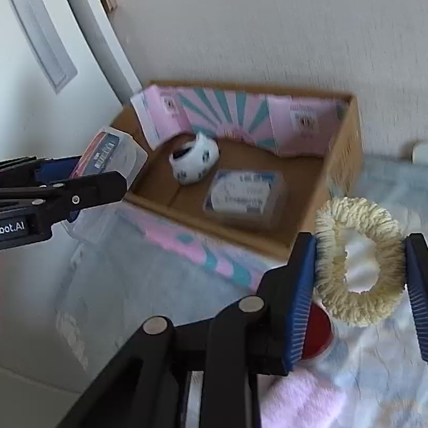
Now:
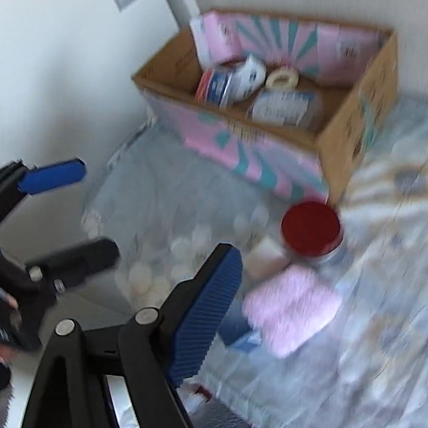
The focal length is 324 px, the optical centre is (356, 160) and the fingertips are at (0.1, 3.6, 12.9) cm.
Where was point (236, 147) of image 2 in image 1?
[200, 246]
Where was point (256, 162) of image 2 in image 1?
[225, 260]
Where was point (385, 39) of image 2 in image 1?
[344, 107]
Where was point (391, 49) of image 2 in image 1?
[352, 116]
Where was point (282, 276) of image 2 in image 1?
[281, 389]
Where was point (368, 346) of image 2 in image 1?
out of view
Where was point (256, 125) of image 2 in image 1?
[217, 219]
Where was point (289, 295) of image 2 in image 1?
[293, 406]
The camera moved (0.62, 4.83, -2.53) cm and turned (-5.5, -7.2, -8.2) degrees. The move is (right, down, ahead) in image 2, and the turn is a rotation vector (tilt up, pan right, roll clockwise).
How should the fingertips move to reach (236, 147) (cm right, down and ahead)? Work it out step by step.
Same point in image 1: (200, 246)
Lens distortion: too large to triangulate
Estimated depth: about 31.6 cm
Right of the camera: about -12.4 cm
Down from the camera: about -1.4 cm
From the fingertips = (right, down, depth) - fingertips = (-12.4, -1.4, 31.6) - (0.1, 3.6, 12.9) = (-12.5, -5.0, 18.7) cm
Would closing now pinch that exact spot? no
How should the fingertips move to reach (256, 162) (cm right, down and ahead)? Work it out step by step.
Same point in image 1: (225, 260)
Lens distortion: too large to triangulate
Estimated depth: about 32.3 cm
Right of the camera: about -10.4 cm
Down from the camera: about 0.2 cm
From the fingertips = (right, down, depth) - fingertips = (-10.4, 0.2, 32.3) - (0.1, 3.6, 12.9) = (-10.5, -3.4, 19.4) cm
Would closing now pinch that exact spot? no
